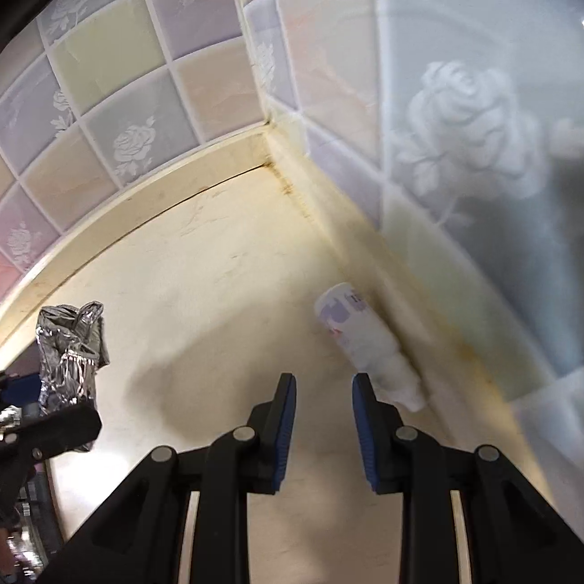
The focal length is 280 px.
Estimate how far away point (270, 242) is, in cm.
20.7
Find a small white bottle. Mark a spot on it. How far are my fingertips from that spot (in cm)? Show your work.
Where the fingertips would meet: at (326, 383), depth: about 12.9 cm
Small white bottle: at (361, 333), depth: about 12.9 cm
Ahead = object depth - fingertip depth = 12.9 - 12.9 = 0.0 cm
Right of the fingertips: about 1.7 cm
Down from the fingertips: about -2.4 cm
Total distance = sqrt(ahead^2 + right^2 + down^2) = sqrt(0.0^2 + 1.7^2 + (-2.4)^2) = 2.9 cm
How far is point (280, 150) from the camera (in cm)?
22.0
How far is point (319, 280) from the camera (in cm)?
18.3
